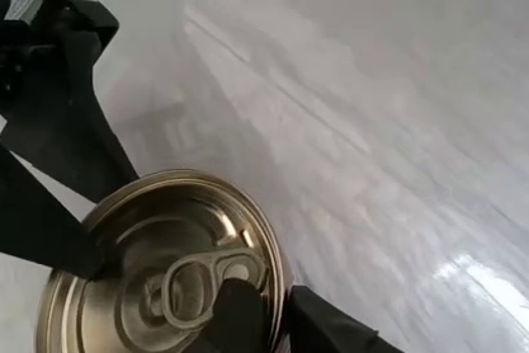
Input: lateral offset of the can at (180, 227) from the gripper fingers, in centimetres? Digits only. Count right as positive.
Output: -2.7
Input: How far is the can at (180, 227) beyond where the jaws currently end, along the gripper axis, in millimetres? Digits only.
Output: 21
